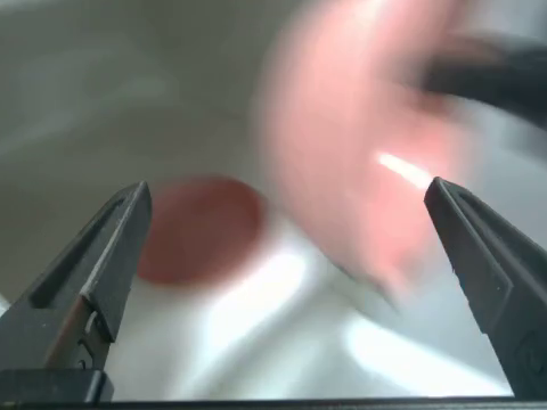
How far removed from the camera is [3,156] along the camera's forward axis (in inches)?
20.43

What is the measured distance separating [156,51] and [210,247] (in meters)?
0.455

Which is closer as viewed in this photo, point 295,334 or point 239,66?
point 295,334

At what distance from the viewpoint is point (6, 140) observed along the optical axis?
54.8cm

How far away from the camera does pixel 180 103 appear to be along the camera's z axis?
25.70 inches

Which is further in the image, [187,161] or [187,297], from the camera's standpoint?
[187,161]

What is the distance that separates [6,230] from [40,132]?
22.0 centimetres

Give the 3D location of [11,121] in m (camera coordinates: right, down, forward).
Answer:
(-0.401, -0.129, 0.558)

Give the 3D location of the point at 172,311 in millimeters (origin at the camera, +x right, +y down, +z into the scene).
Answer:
(-94, 100, 344)

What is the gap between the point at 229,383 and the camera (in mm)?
312

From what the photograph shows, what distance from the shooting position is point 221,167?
0.511 m

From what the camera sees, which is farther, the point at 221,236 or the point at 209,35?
the point at 209,35

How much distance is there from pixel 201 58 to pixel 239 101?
0.100 m

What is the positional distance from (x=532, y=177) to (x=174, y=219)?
0.349 meters

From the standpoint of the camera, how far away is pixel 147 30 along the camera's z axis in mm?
636

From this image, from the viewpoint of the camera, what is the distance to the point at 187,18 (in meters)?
0.567

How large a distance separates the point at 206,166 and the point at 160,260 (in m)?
0.181

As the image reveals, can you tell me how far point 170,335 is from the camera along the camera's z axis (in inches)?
12.90

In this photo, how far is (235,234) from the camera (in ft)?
1.296

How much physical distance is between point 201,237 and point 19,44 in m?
0.413

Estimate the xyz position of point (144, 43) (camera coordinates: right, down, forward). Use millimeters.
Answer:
(-228, -285, 654)
